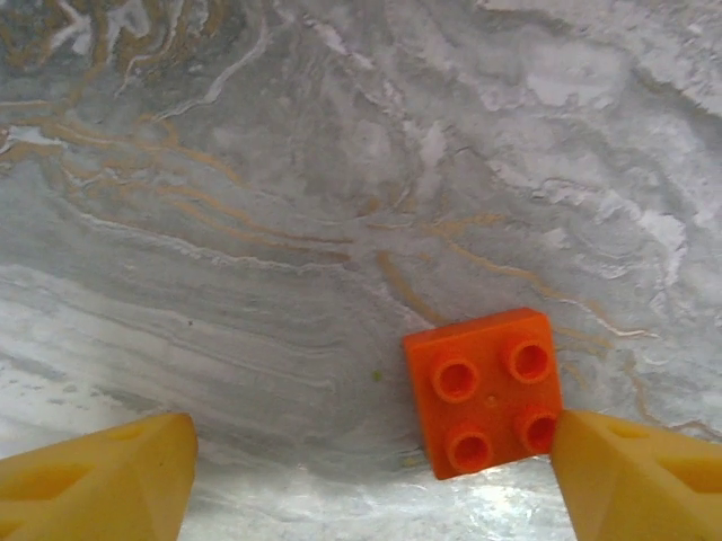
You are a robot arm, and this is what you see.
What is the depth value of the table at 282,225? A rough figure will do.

About 10 centimeters

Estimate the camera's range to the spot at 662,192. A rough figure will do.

About 11 centimeters

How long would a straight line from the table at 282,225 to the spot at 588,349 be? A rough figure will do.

About 8 centimeters

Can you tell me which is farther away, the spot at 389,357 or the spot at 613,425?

The spot at 389,357

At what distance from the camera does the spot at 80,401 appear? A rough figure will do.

About 10 centimeters

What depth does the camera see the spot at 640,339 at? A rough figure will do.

About 11 centimeters

